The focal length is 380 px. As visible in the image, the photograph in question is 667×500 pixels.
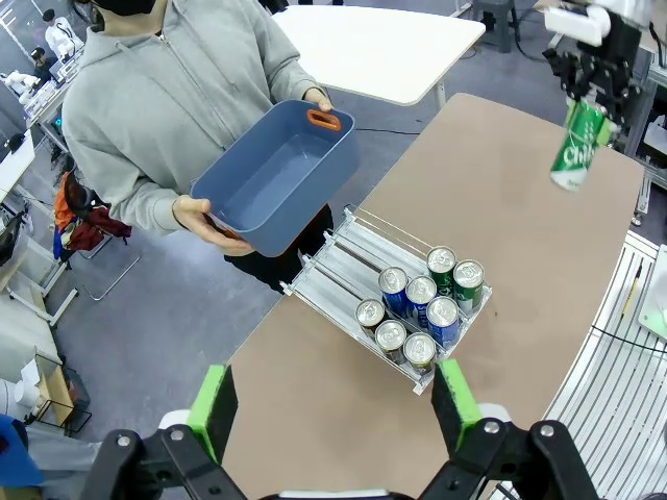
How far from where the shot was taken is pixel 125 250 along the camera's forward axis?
2472mm

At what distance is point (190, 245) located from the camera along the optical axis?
7.502 feet

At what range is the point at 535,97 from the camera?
211.9cm

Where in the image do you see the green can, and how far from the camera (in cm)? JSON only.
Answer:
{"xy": [581, 146], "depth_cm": 41.5}

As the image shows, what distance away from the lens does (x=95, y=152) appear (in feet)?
1.994

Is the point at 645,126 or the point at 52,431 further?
the point at 52,431

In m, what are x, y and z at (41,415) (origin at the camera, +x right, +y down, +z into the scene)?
(-1.654, 0.913, 1.506)

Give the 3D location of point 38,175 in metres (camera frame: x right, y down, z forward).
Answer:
(-3.460, -0.913, 3.345)

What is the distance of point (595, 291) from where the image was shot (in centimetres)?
63.2

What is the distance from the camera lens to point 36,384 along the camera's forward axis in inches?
62.45

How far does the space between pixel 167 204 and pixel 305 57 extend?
102.3 centimetres

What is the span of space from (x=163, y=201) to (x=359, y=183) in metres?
1.619

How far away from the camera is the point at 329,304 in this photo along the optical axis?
0.793 m

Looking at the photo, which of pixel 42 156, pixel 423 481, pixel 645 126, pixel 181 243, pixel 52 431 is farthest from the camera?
pixel 42 156

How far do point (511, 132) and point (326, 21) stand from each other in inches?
43.24

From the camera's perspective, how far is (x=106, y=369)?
1979 mm

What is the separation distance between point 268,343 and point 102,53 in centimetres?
68.5

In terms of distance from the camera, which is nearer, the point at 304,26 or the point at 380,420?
the point at 380,420
